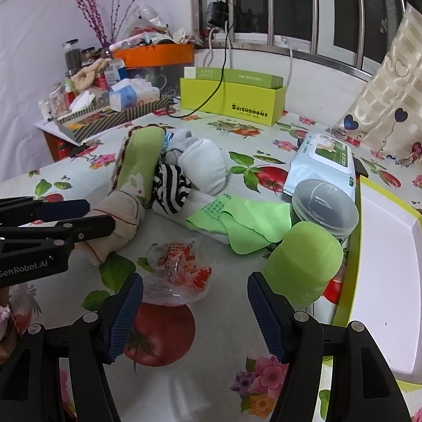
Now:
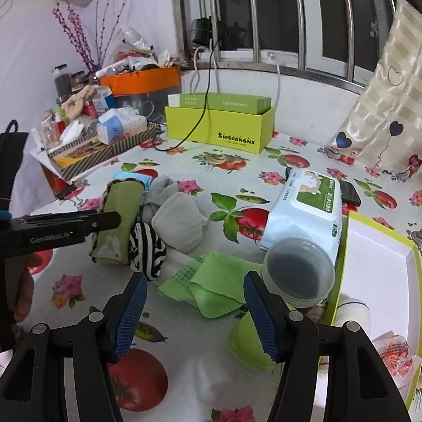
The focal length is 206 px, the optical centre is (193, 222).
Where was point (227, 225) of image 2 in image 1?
[247, 178]
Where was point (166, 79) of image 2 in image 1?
[181, 55]
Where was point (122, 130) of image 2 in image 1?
[136, 98]
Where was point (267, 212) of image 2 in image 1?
[283, 170]
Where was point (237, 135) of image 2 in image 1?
[250, 107]
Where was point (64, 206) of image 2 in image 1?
[76, 163]
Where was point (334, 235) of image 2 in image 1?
[351, 185]
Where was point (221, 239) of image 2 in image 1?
[242, 188]
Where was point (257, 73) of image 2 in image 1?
[270, 54]
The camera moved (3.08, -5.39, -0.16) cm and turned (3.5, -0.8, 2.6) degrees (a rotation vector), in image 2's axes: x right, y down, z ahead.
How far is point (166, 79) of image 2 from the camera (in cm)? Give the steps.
Same point in image 1: (181, 55)
Lens distortion: too large to triangulate
Depth by eye: about 56.6 cm
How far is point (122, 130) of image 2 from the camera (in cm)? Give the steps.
Same point in image 1: (136, 98)
Lens distortion: too large to triangulate
Depth by eye: about 53.3 cm
